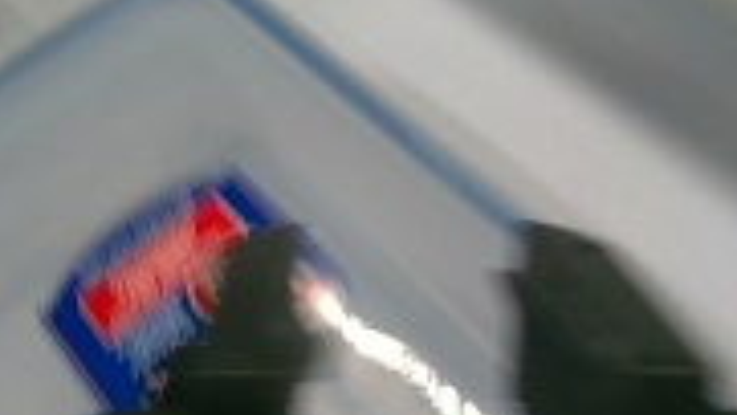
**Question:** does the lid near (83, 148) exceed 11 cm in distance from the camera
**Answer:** Yes

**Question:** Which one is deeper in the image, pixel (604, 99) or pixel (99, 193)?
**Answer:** Pixel (604, 99)

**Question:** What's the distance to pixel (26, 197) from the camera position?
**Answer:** 19.7 cm

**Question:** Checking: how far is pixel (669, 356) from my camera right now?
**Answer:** 7.7 cm

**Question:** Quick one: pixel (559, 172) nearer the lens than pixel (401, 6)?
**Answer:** Yes

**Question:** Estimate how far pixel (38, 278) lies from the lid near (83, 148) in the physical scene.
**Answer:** 3.5 cm

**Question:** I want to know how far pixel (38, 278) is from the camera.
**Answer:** 18.3 cm

